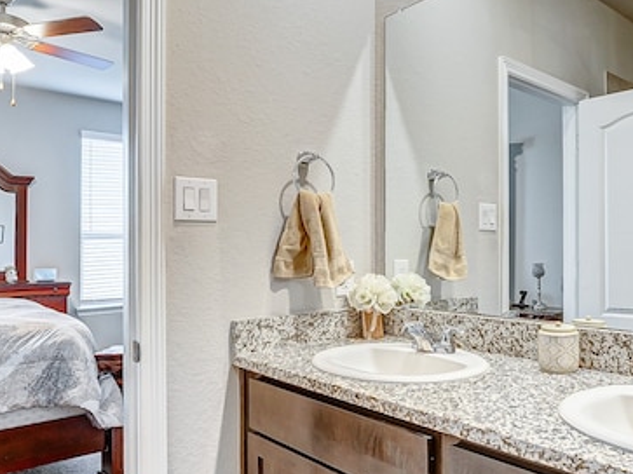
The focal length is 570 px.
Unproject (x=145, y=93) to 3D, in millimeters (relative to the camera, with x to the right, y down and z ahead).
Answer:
(-414, -353, 1522)

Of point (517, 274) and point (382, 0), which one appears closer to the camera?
point (517, 274)

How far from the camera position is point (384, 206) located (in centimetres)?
194

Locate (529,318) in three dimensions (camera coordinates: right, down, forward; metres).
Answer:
(0.60, 0.23, 1.50)

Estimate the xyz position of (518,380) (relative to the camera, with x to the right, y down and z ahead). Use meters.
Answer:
(0.45, 0.32, 1.18)

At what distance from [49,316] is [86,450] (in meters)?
0.85

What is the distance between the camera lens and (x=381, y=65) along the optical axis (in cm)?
200

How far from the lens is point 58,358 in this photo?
278 cm

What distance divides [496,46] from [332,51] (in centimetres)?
53

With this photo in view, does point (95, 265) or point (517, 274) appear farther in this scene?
point (95, 265)

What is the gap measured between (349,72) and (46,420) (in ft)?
6.96

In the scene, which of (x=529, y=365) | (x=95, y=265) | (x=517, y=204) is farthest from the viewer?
(x=95, y=265)

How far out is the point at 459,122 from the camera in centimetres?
179

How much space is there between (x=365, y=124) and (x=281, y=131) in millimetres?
349

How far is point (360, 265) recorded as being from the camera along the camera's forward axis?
193 cm

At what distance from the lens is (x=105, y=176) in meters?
5.55

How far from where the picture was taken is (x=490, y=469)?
867mm

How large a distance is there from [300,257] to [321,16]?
30.9 inches

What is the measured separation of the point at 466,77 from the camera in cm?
178

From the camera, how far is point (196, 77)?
1609 millimetres

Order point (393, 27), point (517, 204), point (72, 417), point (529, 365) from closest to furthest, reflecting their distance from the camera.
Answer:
point (529, 365) → point (517, 204) → point (393, 27) → point (72, 417)

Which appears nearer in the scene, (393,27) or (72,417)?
(393,27)

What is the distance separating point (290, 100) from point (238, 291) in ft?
1.99
